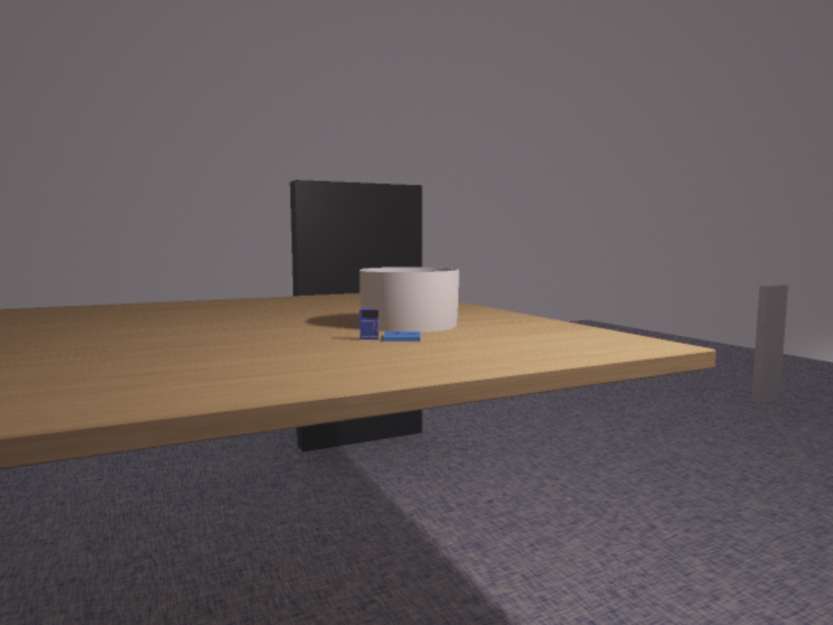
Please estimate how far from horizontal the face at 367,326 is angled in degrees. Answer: 90
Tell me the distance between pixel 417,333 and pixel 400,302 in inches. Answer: 3
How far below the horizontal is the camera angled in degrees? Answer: 7
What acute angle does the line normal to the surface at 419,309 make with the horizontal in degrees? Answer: 2
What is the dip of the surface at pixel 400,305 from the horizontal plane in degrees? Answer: 88
